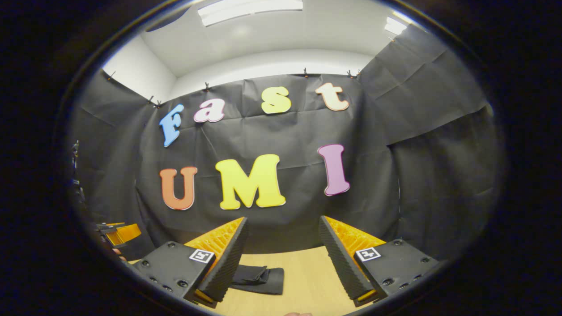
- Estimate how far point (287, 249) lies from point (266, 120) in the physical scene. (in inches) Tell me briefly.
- About 34.9 inches apart.
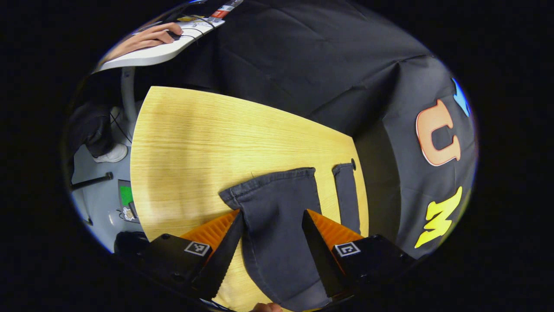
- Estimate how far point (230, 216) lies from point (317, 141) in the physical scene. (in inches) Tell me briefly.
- About 10.7 inches apart.
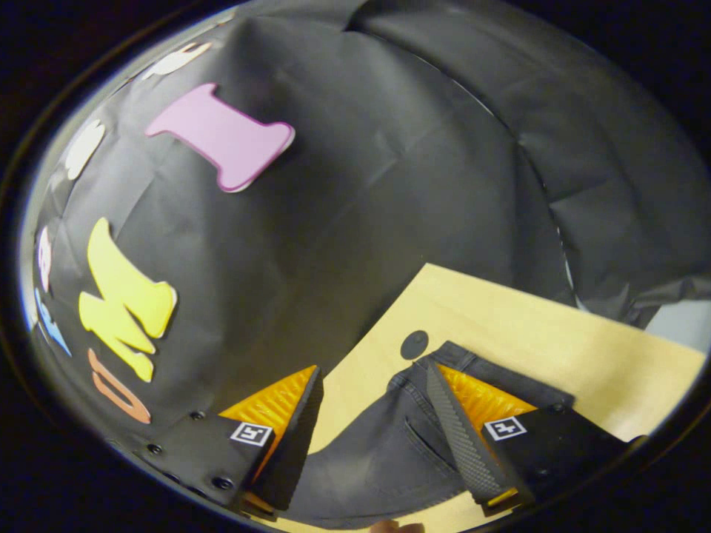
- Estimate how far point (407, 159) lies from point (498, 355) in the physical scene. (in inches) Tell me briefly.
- About 15.9 inches apart.
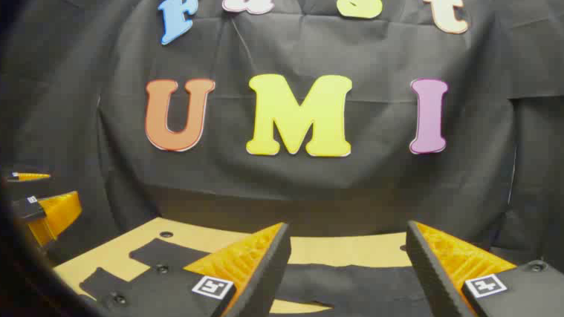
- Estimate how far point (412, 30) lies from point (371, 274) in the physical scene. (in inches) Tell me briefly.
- About 40.1 inches apart.
